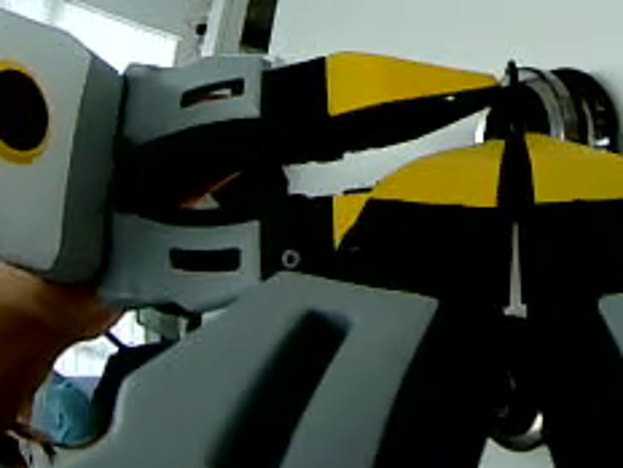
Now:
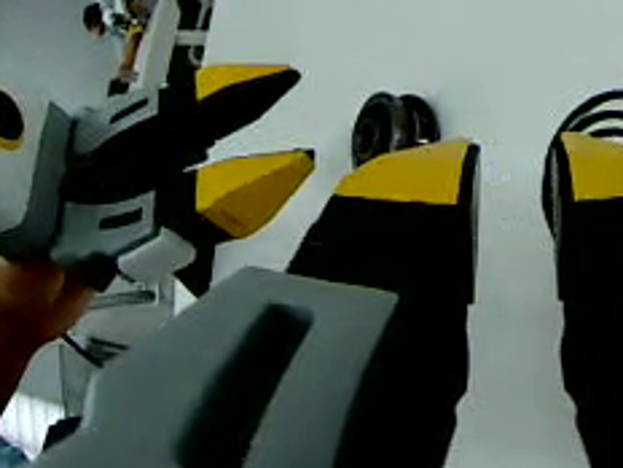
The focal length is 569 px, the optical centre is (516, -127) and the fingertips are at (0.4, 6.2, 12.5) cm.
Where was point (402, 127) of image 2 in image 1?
[566, 108]
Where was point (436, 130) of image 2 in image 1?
[610, 113]
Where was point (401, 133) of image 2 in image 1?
[566, 115]
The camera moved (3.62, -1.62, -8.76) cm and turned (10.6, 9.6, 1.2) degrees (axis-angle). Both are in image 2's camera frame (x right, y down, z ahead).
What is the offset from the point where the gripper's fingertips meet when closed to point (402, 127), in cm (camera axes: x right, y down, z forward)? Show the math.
Match in image 1: (566, 108)
Lens distortion: significant, but it mostly cancels in the depth
Without the rotation = (566, 108) rotated by (-10.6, -9.6, -1.2) degrees = (477, 243)
Disparity in y = 243 - 127 = 116 px
Pixels from centre = 243 - (-127) = 370 px
Depth = (focal length · move down - pixels from centre · move ahead) / disparity = (569 · (-1.62) - 370 · (-8.76)) / 116 = (-921.78 - (-3241.2)) / 116 = 2319.42 / 116 = 20.0 cm
Right of the camera ≈ -4.3 cm
Down from the camera ≈ 9.7 cm
Offset = (right, down, depth) - fingertips = (-4.3, 9.7, 20.0) - (0.4, 6.2, 12.5) = (-4.7, 3.5, 7.5) cm
Is that point where the fingertips would close? no
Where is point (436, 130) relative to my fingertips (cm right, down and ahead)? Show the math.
Match in image 1: (610, 113)
Lens distortion: significant, but it mostly cancels in the depth
Without the rotation = (610, 113) rotated by (-10.6, -9.6, -1.2) degrees = (525, 243)
Disparity in y = 243 - 130 = 113 px
Pixels from centre = 243 - (-127) = 370 px
Depth = (focal length · move down - pixels from centre · move ahead) / disparity = (569 · (-1.62) - 370 · (-8.76)) / 113 = (-921.78 - (-3241.2)) / 113 = 2319.42 / 113 = 20.5 cm
Right of the camera ≈ -3.1 cm
Down from the camera ≈ 10.0 cm
Offset = (right, down, depth) - fingertips = (-3.1, 10.0, 20.5) - (0.4, 6.2, 12.5) = (-3.5, 3.8, 8.0) cm
Is that point where the fingertips would close? no
